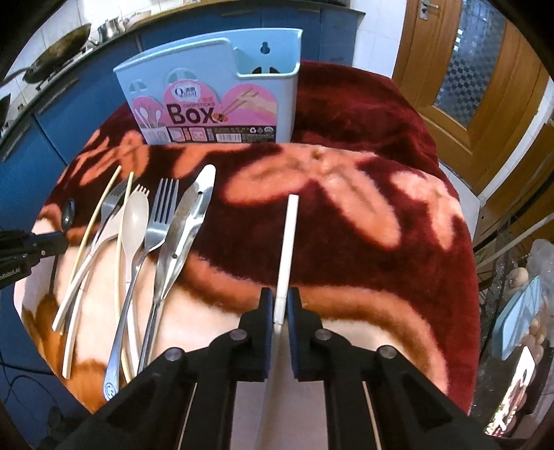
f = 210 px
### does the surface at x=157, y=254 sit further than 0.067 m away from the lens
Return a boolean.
true

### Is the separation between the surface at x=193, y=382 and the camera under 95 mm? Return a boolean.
true

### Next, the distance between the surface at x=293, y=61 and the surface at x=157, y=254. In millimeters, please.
209 mm

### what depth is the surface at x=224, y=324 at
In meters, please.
0.116 m

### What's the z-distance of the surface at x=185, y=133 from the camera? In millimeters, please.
191 mm

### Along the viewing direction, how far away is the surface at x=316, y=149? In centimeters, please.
18.0 cm

